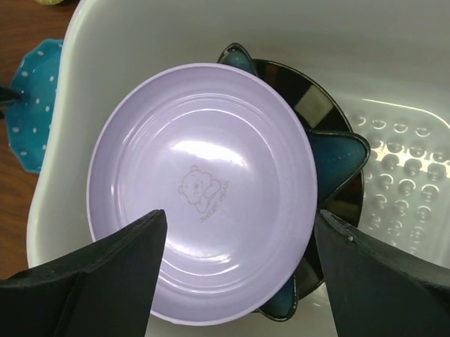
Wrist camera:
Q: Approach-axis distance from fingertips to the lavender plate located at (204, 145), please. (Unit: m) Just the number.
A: 0.102
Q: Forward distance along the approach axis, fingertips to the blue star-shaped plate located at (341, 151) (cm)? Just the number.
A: 7.1
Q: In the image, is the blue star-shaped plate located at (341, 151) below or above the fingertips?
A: above
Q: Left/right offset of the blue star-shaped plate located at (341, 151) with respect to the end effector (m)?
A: right by 0.071
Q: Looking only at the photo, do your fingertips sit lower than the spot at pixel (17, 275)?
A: no
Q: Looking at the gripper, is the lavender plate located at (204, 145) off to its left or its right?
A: left
